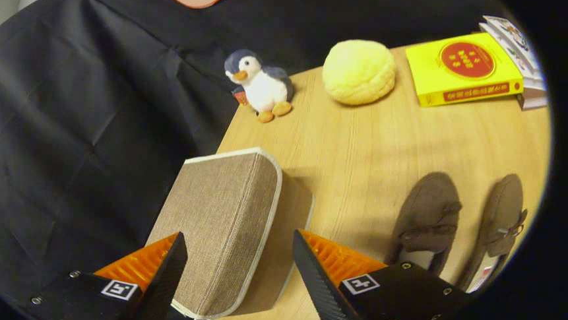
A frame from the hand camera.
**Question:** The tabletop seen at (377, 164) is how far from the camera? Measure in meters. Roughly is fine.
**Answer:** 0.36

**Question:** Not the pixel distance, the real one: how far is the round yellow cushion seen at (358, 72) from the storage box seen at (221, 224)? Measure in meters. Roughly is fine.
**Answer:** 0.38

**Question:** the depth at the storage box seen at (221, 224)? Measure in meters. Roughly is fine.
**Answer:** 0.24

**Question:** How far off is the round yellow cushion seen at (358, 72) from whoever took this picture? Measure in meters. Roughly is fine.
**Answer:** 0.37

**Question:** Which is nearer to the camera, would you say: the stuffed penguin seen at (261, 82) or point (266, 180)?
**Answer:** point (266, 180)

